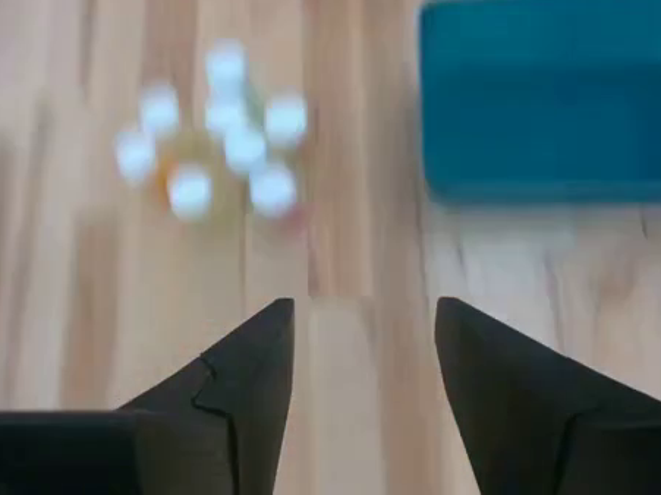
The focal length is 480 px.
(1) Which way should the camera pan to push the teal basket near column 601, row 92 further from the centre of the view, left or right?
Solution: left
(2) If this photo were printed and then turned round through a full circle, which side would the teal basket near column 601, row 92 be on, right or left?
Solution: right
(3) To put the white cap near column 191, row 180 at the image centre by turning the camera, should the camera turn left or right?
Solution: left
